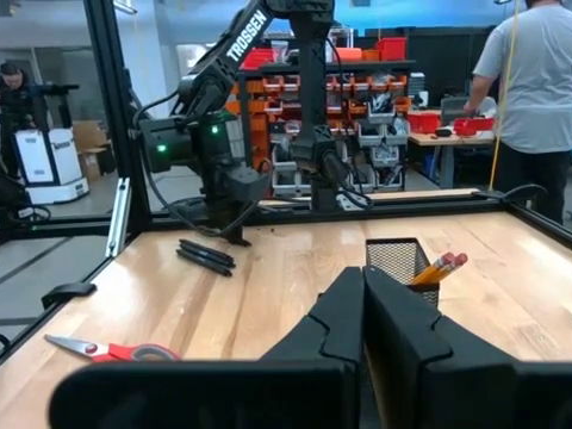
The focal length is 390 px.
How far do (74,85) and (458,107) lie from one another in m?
3.537

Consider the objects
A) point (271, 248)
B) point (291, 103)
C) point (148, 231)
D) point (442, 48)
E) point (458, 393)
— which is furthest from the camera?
point (442, 48)

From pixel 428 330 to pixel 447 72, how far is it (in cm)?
403.0

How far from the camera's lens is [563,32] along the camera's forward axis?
4.467 feet

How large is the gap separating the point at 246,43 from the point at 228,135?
143 millimetres

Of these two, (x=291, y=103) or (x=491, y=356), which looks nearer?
(x=491, y=356)

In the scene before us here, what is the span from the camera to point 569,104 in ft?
4.657

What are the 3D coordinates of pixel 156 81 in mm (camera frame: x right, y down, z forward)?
(-1469, -1526, 4573)

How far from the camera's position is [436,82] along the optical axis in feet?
11.624

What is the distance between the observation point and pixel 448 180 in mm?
2479

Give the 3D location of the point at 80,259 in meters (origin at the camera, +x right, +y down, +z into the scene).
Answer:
(-1.327, 0.291, 2.635)

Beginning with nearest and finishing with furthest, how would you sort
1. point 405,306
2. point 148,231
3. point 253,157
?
point 405,306, point 148,231, point 253,157

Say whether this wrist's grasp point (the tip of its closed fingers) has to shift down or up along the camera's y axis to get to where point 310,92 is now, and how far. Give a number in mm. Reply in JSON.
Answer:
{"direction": "up", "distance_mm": 234}

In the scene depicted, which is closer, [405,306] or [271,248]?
[405,306]

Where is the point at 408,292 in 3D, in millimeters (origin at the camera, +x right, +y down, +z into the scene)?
(27, 17, 83)

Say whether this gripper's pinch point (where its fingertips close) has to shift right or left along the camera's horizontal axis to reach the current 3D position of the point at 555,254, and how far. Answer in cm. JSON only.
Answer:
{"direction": "right", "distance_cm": 37.7}

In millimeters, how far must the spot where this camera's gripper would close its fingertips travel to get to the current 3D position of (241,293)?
413

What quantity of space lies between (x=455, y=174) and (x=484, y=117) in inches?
17.78

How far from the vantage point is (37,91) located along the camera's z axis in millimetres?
3625

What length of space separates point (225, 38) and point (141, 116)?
18.1cm

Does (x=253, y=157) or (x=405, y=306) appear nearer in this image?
(x=405, y=306)

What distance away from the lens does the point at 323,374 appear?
3.5cm

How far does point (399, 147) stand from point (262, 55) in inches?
38.71

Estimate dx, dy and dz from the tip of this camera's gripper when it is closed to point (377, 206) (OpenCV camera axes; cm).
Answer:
(16.0, -3.4, 64.2)

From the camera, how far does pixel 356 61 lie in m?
2.066

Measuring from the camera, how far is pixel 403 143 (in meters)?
2.096

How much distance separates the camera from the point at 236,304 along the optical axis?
0.480 meters
